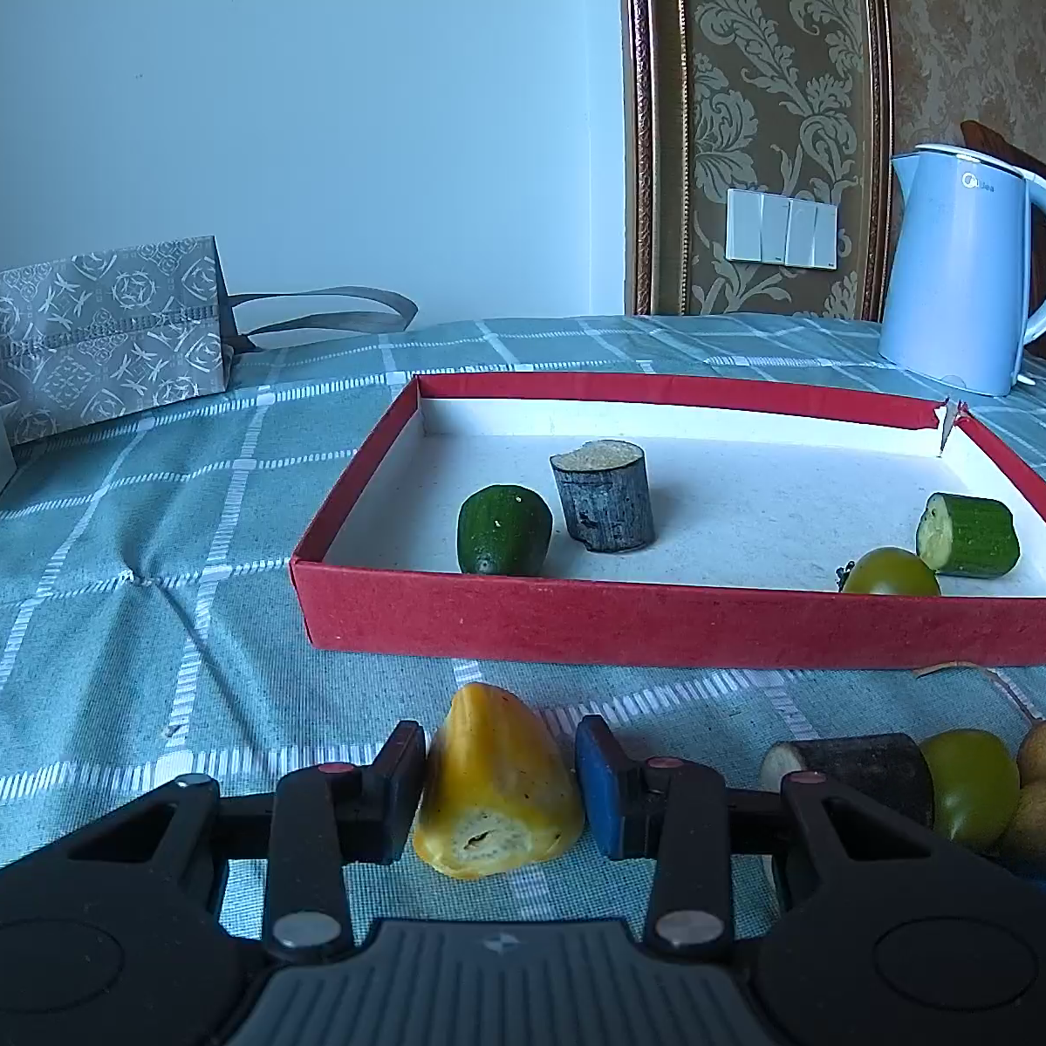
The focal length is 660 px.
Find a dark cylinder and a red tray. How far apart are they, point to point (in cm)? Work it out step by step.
Dark cylinder: pixel (604, 507), depth ≈ 23.7 cm
Red tray: pixel (682, 625), depth ≈ 18.3 cm
Gap across the image ≈ 4.2 cm
Depth gap = 23.7 − 18.3 = 5.4 cm
Straight-line distance = √(gap across the image² + depth gap²) = √(4.2² + 5.4²) = 6.8 cm
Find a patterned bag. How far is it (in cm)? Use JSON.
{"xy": [71, 341], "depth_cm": 37.4}
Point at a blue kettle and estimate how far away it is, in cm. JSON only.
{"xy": [961, 271], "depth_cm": 43.5}
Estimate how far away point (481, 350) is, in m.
0.501
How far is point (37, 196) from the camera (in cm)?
50.0
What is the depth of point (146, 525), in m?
0.280
